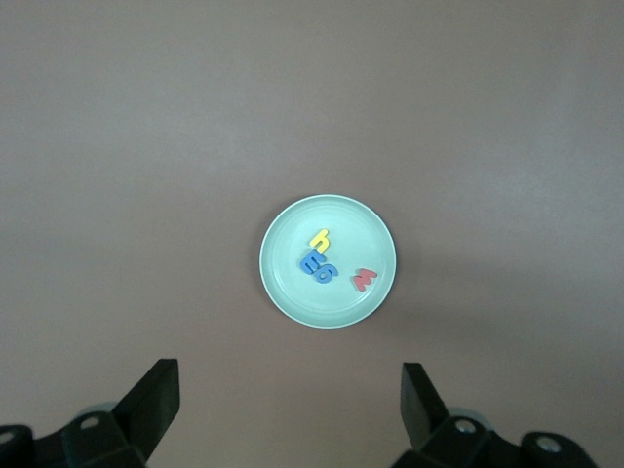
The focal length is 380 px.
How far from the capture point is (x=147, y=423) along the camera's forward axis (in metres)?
0.122

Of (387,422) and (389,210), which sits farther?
(387,422)

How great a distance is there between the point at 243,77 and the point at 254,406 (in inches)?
20.08

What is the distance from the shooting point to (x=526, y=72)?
0.546m

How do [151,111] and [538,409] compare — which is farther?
[538,409]

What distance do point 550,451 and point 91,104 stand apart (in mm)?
653

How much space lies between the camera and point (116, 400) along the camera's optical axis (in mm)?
609

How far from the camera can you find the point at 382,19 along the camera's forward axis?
0.538 m

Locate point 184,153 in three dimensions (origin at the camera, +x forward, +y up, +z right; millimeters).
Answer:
(562, 126, -194)

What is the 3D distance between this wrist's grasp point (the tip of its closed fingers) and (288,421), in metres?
0.508

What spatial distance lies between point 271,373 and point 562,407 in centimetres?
47.4

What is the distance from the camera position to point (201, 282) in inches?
23.07

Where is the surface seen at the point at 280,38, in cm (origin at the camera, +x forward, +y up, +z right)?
(54.2, 28.8, -5.0)

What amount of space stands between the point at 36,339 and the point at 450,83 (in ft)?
2.469

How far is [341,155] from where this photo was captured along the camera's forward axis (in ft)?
1.844

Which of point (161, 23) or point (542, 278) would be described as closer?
point (161, 23)

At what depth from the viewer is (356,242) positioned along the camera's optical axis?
57.3 cm

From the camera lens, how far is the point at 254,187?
56.8 centimetres

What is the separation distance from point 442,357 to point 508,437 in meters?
0.180

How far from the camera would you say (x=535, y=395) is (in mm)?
605

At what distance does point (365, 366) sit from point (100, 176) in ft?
1.644

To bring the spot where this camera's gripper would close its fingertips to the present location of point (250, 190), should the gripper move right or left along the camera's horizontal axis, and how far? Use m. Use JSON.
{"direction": "left", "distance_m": 0.087}

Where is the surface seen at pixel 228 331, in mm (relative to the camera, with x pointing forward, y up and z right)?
(595, -146, -136)

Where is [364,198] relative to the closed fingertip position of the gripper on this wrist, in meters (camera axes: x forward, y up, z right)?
(0.405, 0.122, 0.084)

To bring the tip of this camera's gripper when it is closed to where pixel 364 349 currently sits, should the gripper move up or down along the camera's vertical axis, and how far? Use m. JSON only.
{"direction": "down", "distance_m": 0.114}
